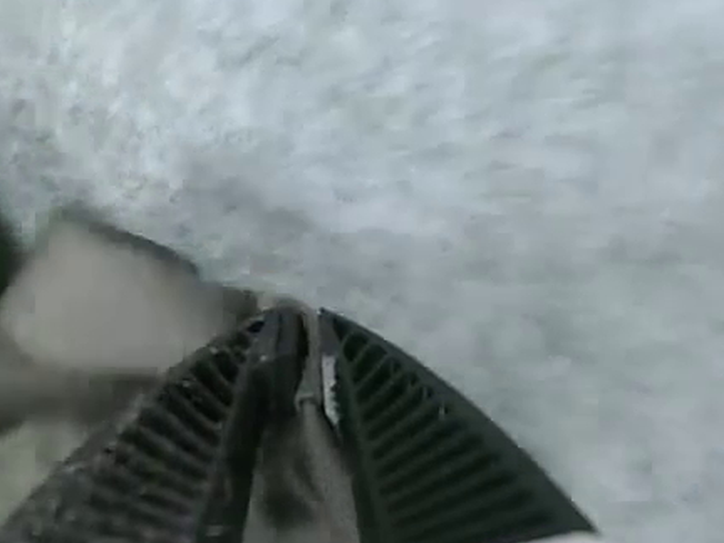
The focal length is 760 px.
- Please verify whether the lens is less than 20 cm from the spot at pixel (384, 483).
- Yes.
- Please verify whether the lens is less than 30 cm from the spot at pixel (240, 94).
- Yes.
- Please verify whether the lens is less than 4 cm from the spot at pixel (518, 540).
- No.
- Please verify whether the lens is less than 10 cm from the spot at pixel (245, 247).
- No.
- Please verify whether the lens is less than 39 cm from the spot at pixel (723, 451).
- Yes.
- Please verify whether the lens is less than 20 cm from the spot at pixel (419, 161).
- Yes.
